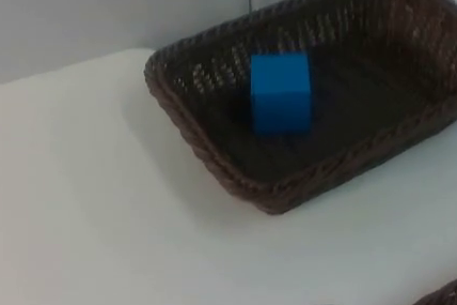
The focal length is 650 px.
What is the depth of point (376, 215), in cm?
55.1
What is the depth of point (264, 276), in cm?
51.1
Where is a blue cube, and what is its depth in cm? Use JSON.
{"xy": [281, 92], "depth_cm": 54.1}
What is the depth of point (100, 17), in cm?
63.0
